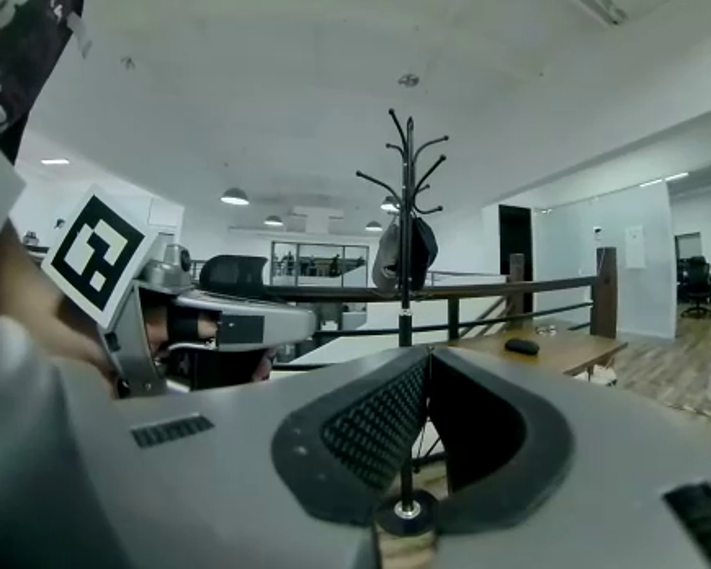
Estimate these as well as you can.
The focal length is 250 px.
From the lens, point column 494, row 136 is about 279cm away.
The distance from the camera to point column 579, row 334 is 104cm.
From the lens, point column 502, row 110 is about 251cm away.
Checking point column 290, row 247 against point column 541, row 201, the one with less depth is point column 541, row 201.
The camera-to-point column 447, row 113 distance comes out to 305cm.
